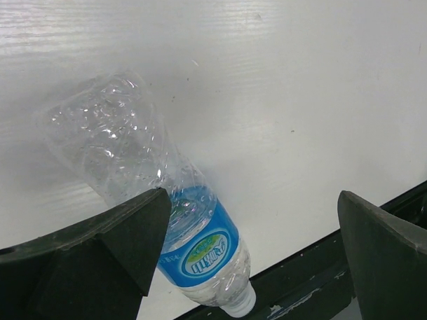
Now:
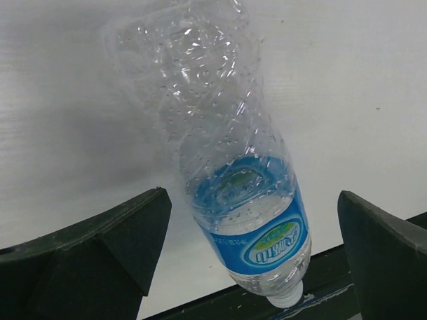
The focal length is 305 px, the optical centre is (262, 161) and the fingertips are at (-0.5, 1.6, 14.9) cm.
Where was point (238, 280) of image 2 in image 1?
[189, 295]
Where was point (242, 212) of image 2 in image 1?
[170, 232]
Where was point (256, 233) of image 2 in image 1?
[185, 248]
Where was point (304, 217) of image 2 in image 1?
[232, 229]
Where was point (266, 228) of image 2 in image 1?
[193, 242]
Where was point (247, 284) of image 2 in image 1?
[195, 296]
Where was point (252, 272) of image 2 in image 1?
[194, 283]
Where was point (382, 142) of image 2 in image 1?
[305, 157]
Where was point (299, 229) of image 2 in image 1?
[227, 240]
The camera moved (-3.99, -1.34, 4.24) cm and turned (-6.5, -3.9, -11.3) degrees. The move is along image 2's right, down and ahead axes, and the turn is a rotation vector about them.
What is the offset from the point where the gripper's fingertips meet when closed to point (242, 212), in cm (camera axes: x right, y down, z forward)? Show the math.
In image 1: (170, 232)
Lens distortion: small
With the camera's turn undone = (170, 232) rotated by (6.5, 3.9, 11.3) degrees = (185, 179)
Disparity in x = 185 - 242 = -57 px
Pixels from centre = 185 - 262 = -77 px
Depth = (focal length · move right - pixels from centre · move ahead) / disparity = (305 · (-3.99) - (-77) · 4.24) / (-57) = (-1216.95 - (-326.48)) / (-57) = -890.47 / (-57) = 15.6 cm
Right of the camera = (x - centre x) · depth / focal length = (242 - 262) · 15.6 / 305 = -1.0 cm
Down from the camera = (y - centre y) · depth / focal length = (212 - 161) · 15.6 / 305 = 2.6 cm
Offset = (right, down, depth) - fingertips = (-1.0, 2.6, 15.6) - (-0.5, 1.6, 14.9) = (-0.5, 1.0, 0.7) cm
If I closed now, would that point be between the fingertips? maybe
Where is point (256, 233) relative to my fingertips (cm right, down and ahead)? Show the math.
In image 1: (185, 248)
Lens distortion: small
With the camera's turn undone = (185, 248) rotated by (6.5, 3.9, 11.3) degrees = (197, 197)
Disparity in x = 197 - 256 = -59 px
Pixels from centre = 197 - 262 = -65 px
Depth = (focal length · move right - pixels from centre · move ahead) / disparity = (305 · (-3.99) - (-65) · 4.24) / (-59) = (-1216.95 - (-275.6)) / (-59) = -941.35 / (-59) = 16.0 cm
Right of the camera = (x - centre x) · depth / focal length = (256 - 262) · 16.0 / 305 = -0.3 cm
Down from the camera = (y - centre y) · depth / focal length = (233 - 161) · 16.0 / 305 = 3.8 cm
Offset = (right, down, depth) - fingertips = (-0.3, 3.8, 16.0) - (-0.5, 1.6, 14.9) = (0.2, 2.2, 1.1) cm
If I closed now, would that point be between the fingertips? no
